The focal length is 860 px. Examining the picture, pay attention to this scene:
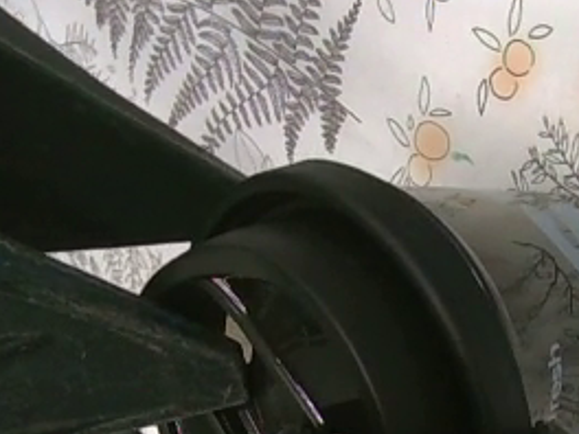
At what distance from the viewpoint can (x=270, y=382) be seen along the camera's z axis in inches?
5.87

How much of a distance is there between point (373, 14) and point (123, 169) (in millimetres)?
102

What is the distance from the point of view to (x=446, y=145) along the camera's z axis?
24.8cm

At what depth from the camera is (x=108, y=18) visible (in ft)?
1.192

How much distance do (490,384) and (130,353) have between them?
0.199ft

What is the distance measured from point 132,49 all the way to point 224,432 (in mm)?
222

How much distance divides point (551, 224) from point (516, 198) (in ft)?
0.048

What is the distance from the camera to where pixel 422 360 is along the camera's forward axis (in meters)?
0.129

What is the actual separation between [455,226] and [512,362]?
32mm

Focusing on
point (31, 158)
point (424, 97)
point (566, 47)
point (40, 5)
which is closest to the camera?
point (31, 158)

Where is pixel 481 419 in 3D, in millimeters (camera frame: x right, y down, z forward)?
(29, 31, 126)

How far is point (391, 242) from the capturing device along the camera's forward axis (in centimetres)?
13.5

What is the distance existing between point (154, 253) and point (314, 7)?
12.9 centimetres

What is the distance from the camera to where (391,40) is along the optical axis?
10.21 inches

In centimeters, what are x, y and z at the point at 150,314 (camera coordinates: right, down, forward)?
(-2.3, 1.7, 14.9)

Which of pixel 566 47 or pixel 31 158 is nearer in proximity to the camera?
pixel 31 158

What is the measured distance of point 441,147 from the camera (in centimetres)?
25.0

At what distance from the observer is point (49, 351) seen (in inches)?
5.80

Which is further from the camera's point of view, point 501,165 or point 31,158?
point 501,165

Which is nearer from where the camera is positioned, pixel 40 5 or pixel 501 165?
pixel 501 165

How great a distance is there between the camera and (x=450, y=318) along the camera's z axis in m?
0.129

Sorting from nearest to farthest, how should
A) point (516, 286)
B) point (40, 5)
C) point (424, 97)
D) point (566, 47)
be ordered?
1. point (516, 286)
2. point (566, 47)
3. point (424, 97)
4. point (40, 5)

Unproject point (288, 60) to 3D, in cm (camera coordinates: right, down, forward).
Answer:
(0.1, -5.0, 29.2)
